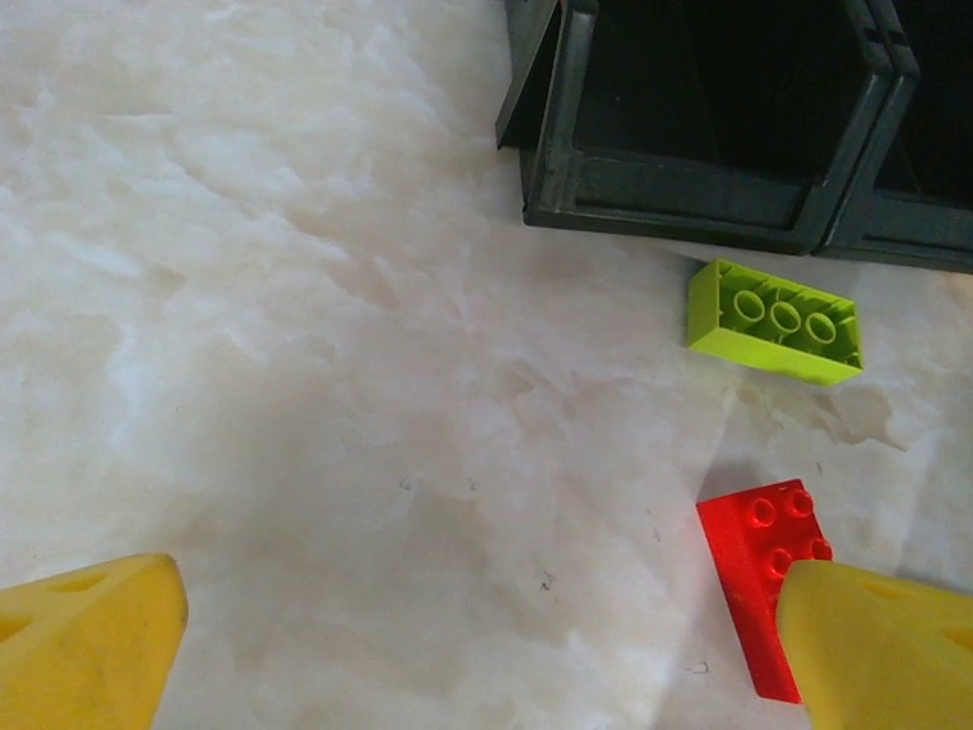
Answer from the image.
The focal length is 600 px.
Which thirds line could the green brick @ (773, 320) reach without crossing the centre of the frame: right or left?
Right

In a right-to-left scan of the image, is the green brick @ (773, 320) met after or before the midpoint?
Before

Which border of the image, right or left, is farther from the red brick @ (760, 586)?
Left

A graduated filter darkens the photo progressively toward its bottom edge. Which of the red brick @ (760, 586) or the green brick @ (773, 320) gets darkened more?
The red brick

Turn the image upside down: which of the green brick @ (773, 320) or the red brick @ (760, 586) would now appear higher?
The red brick

